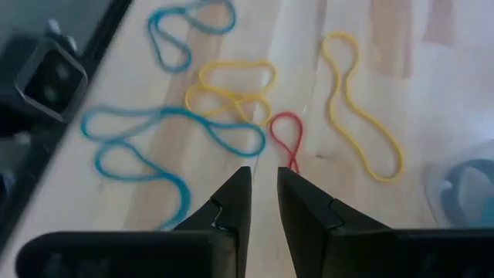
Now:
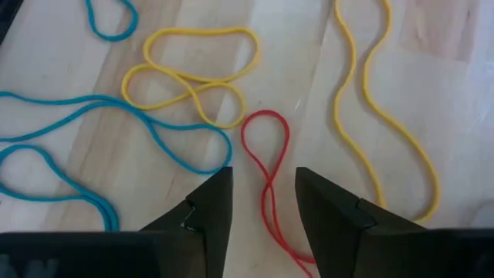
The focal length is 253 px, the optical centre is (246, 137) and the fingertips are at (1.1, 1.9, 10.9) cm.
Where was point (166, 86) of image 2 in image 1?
[215, 100]
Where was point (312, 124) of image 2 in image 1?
[316, 121]
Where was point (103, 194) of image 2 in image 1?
[176, 174]
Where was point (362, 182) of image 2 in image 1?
[353, 156]
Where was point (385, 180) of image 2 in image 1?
[368, 154]
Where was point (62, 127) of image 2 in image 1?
[143, 129]
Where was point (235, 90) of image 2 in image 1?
[263, 101]
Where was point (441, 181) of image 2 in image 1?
[404, 153]
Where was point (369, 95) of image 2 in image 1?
[351, 100]
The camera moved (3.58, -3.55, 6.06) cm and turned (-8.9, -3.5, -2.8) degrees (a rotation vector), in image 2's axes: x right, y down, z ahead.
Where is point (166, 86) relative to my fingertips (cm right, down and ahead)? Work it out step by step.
Same point in image 1: (215, 100)
Lens distortion: small
With the camera's turn undone = (215, 100) rotated by (8.9, 3.5, 2.8) degrees = (233, 58)
Disparity in x = 233 - 166 = 67 px
Pixels from centre = 233 - 246 = -13 px
Depth = (focal length * move right - pixels from centre * move ahead) / disparity = (253 * 3.58 - (-13) * 6.06) / 67 = (905.74 - (-78.78)) / 67 = 984.52 / 67 = 14.7 cm
Right of the camera = (x - centre x) * depth / focal length = (166 - 246) * 14.7 / 253 = -4.6 cm
Down from the camera = (y - centre y) * depth / focal length = (86 - 137) * 14.7 / 253 = -3.0 cm
From the fingertips = (right, down, depth) - fingertips = (-4.6, -3.0, 14.7) - (1.1, 1.9, 10.9) = (-5.7, -4.9, 3.8) cm
Is that point where the fingertips would close? no
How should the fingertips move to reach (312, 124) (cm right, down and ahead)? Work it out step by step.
Same point in image 1: (316, 121)
Lens distortion: small
With the camera's turn undone = (316, 121) rotated by (8.9, 3.5, 2.8) degrees = (336, 84)
Disparity in y = 84 - 124 = -40 px
Pixels from centre = 84 - 137 = -53 px
Depth = (focal length * move down - pixels from centre * move ahead) / disparity = (253 * (-3.55) - (-53) * 6.06) / (-40) = (-898.15 - (-321.18)) / (-40) = -576.97 / (-40) = 14.4 cm
Right of the camera = (x - centre x) * depth / focal length = (312 - 246) * 14.4 / 253 = 3.8 cm
Down from the camera = (y - centre y) * depth / focal length = (124 - 137) * 14.4 / 253 = -0.7 cm
From the fingertips = (right, down, depth) - fingertips = (3.8, -0.7, 14.4) - (1.1, 1.9, 10.9) = (2.7, -2.6, 3.5) cm
Is that point where the fingertips would close? no
